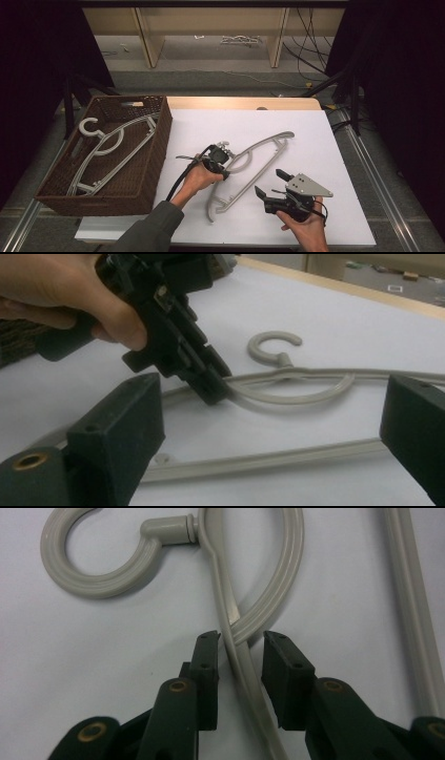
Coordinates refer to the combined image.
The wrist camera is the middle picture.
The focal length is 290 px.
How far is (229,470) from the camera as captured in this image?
211mm

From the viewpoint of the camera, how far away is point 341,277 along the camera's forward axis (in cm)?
224.7

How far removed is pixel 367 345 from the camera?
326 millimetres

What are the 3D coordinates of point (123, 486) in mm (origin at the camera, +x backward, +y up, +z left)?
(-76, -26, 24)

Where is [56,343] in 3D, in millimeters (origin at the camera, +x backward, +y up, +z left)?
(-238, 29, 130)

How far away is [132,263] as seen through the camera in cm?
18.1

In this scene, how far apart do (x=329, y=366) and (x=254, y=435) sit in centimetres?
12.1

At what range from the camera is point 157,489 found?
209 mm

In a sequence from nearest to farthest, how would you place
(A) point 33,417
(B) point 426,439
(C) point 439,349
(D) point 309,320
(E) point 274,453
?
(B) point 426,439 → (E) point 274,453 → (A) point 33,417 → (C) point 439,349 → (D) point 309,320

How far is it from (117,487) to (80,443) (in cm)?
1.4

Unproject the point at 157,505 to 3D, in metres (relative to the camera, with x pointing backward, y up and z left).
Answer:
(-0.200, -0.083, 0.043)

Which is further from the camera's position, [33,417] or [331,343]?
[331,343]

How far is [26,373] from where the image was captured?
32.2 centimetres

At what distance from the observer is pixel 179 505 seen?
199 millimetres

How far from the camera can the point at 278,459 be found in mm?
217

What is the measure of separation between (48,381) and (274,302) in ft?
0.982

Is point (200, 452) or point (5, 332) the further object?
point (5, 332)

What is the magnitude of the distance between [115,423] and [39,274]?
161 millimetres

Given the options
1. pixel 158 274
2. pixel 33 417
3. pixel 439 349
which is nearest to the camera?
pixel 158 274

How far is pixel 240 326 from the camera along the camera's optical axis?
1.231ft

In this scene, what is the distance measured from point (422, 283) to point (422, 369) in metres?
2.389

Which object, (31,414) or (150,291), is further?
(31,414)

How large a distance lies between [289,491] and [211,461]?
0.192ft
